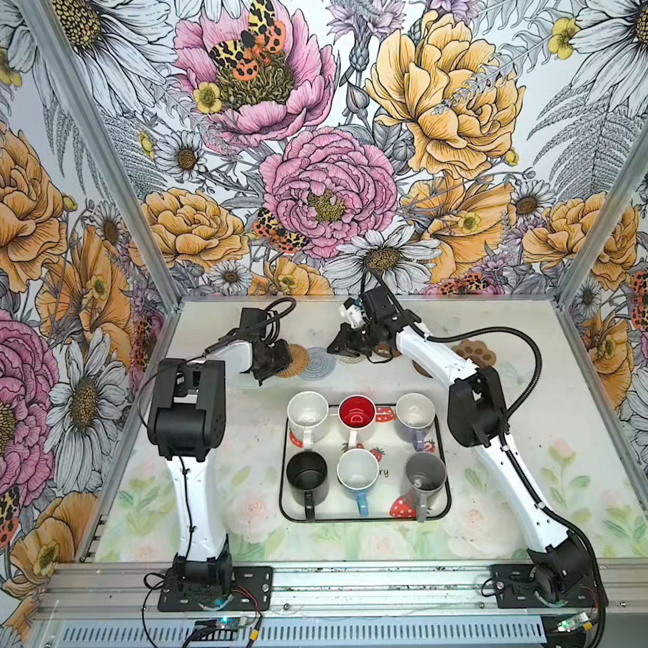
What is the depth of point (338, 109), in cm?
88.5
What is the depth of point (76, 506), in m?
0.837
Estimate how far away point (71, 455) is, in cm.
82.5
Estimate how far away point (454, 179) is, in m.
1.004
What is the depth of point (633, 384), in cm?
98.8
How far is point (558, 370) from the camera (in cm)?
109.1
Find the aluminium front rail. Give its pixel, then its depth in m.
(65, 591), 0.767 m
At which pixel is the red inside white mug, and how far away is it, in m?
(357, 413), 0.965 m
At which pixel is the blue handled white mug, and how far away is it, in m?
(357, 470), 0.859 m
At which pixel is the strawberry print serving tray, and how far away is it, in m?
(382, 477), 0.892 m
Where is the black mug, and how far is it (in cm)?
(306, 474), 87.5 cm
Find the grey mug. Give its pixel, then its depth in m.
(425, 474), 0.860 m
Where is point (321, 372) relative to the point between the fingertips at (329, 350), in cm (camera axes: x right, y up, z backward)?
-2.2, -5.9, -1.2
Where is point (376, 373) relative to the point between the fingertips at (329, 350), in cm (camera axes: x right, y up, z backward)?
12.3, -6.3, -1.6
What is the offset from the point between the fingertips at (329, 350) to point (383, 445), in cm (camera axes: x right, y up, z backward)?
13.1, -21.3, 12.3
